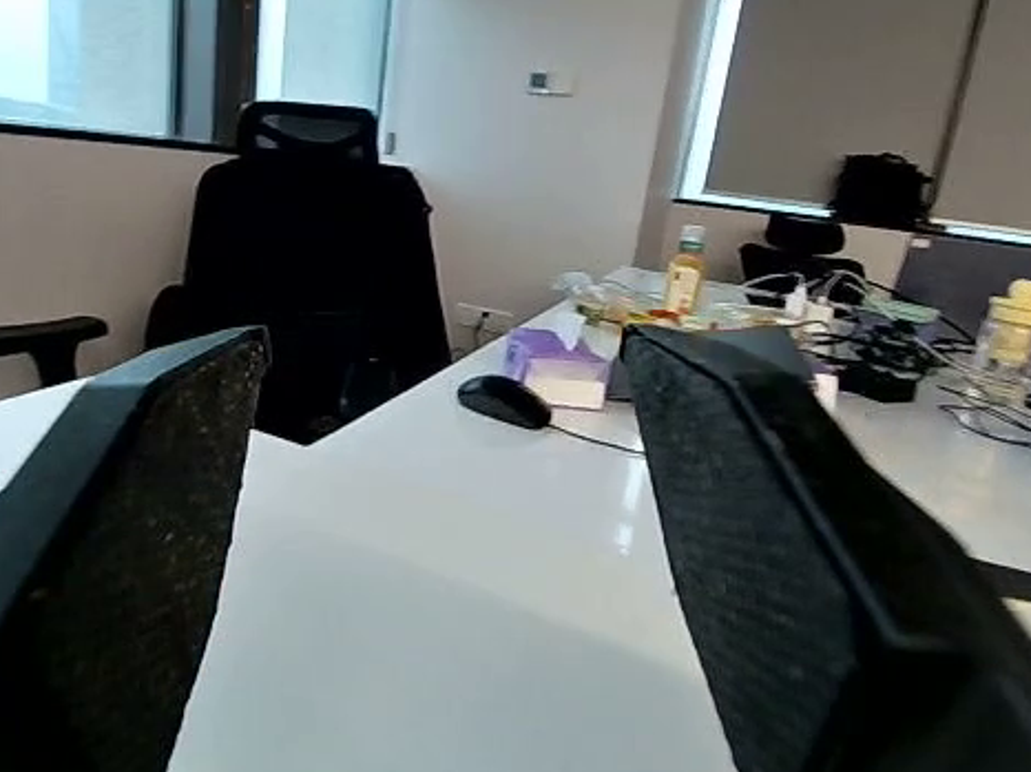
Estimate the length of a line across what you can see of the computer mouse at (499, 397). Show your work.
Real size ≈ 9.5 cm
Endpoints: (462, 385), (550, 414)
Size in pixels = √((550 − 462)² + (414 − 385)²) = 93 px
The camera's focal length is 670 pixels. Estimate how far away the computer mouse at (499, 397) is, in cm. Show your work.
Distance from the camera = focal length × real size / size in pixels = 670 × 9.5 / 93 = 68.4 cm
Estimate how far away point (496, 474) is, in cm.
56.6
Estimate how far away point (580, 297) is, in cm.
121.0
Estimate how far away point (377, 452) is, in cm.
57.5
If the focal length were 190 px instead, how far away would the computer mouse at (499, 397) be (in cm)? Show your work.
Distance from the camera = focal length × real size / size in pixels = 190 × 9.5 / 93 = 19.4 cm
